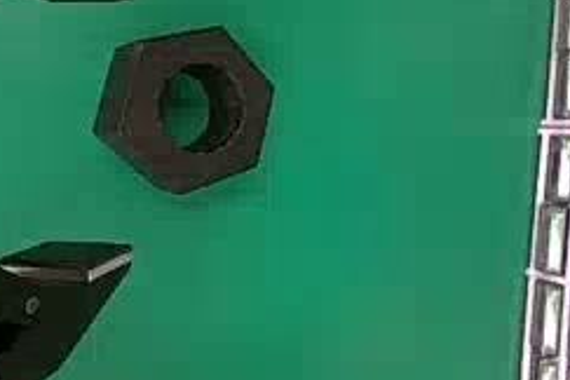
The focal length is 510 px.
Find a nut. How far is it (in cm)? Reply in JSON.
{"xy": [141, 113], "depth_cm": 26.1}
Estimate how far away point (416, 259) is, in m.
0.460
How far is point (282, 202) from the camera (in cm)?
37.1
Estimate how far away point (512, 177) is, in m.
0.551
